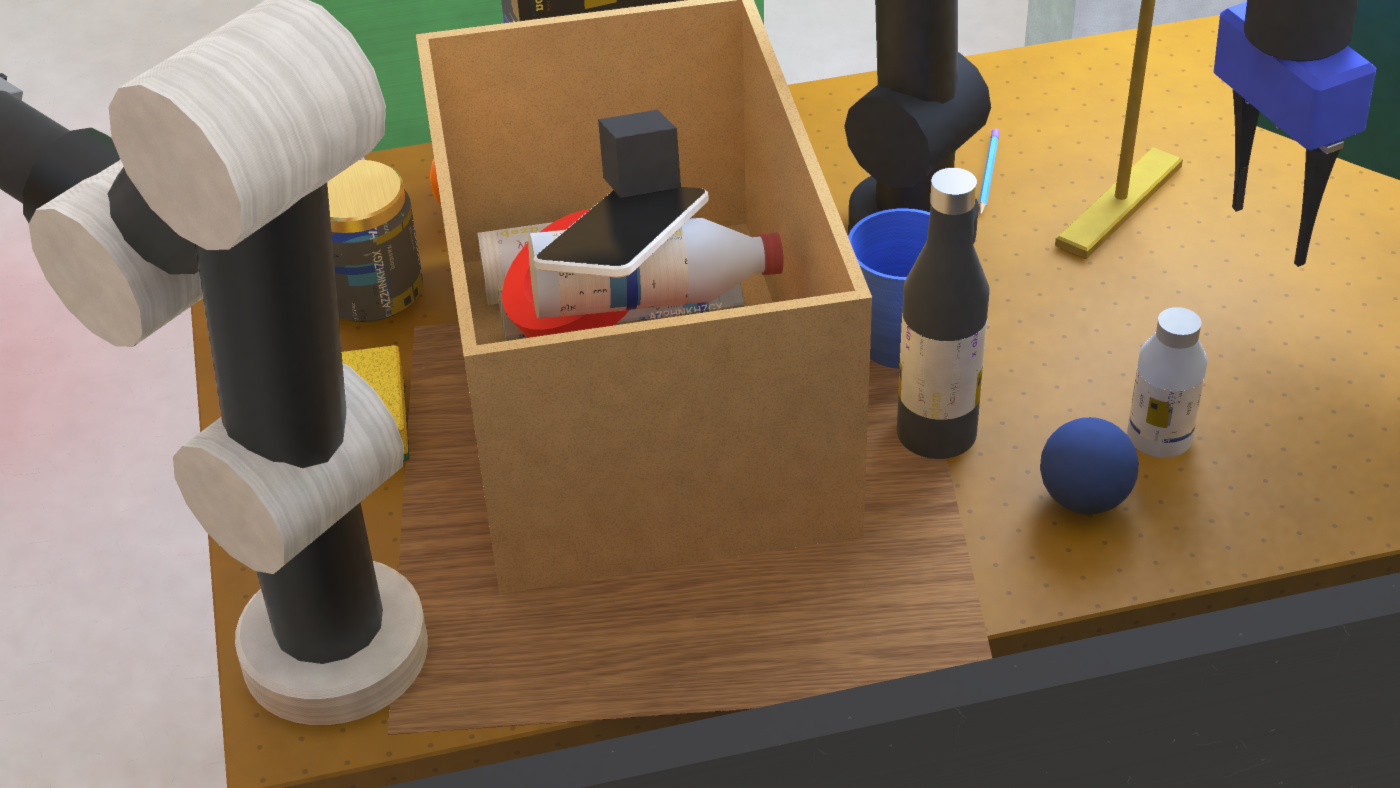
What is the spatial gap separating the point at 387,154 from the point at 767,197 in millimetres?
406

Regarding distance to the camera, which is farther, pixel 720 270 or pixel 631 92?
pixel 631 92

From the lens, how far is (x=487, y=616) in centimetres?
135.3

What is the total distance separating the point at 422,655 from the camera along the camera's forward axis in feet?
4.312

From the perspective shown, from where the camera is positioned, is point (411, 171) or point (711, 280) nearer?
point (711, 280)

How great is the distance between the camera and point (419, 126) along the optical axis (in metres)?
2.936

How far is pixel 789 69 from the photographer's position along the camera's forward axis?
3.096 meters

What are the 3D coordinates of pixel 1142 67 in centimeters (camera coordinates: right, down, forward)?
(35.3, -26.1, 157.2)

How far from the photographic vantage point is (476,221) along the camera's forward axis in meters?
1.613

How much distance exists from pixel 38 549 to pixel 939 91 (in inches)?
53.76

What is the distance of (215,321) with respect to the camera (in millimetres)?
1085

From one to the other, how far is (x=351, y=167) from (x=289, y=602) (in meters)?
0.451

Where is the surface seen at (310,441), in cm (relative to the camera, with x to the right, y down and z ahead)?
(-22.7, 2.8, 115.0)

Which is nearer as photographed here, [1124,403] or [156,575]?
[1124,403]

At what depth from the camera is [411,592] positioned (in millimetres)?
1325

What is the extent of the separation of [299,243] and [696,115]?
0.600m

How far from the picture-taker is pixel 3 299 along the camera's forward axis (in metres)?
2.732
